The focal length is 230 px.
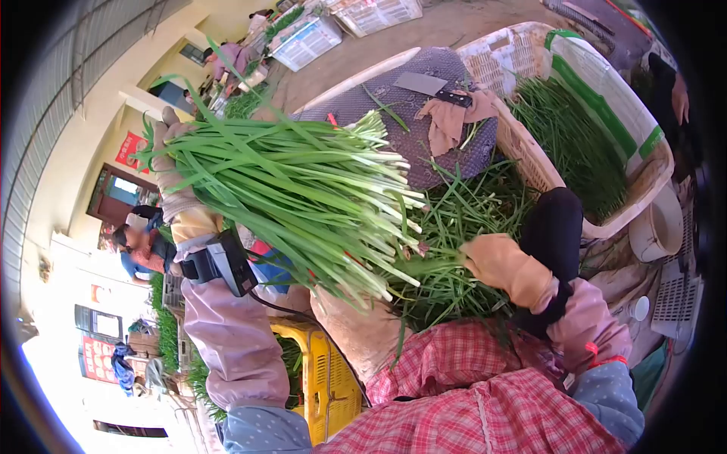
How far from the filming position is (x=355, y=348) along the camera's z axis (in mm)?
425

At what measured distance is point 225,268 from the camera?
20.2cm

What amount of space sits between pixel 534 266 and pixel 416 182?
30.9 centimetres

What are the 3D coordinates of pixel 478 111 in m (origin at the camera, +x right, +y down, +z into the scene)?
(0.277, -0.251, 0.433)

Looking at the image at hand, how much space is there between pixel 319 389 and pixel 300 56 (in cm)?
245.2

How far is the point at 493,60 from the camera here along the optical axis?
0.57 meters

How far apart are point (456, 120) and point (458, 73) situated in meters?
0.20

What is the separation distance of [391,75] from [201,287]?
73.9 cm

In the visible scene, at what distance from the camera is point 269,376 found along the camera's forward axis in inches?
7.84

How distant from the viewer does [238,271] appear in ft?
0.69

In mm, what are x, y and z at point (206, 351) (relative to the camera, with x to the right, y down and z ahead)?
(-167, 144, 189)

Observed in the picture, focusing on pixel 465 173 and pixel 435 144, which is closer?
pixel 465 173

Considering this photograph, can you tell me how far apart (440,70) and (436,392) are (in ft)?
2.46

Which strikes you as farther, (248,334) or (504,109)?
(504,109)

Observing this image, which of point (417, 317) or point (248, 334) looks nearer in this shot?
point (248, 334)

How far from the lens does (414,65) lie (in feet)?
1.96

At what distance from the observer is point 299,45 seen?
1.65 meters

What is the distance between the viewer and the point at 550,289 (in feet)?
0.69

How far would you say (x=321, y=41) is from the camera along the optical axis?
1673 millimetres

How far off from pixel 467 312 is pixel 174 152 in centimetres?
54.1

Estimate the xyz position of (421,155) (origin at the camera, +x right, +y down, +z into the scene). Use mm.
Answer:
(147, -148, 495)
